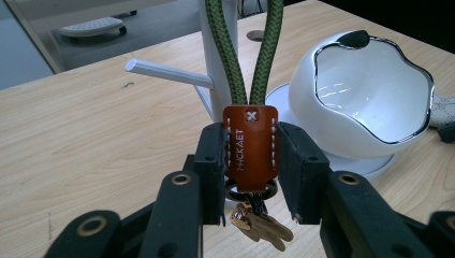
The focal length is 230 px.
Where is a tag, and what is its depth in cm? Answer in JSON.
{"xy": [250, 120], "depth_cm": 9.5}
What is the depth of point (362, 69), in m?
0.27
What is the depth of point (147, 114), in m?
0.32
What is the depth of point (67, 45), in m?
1.62
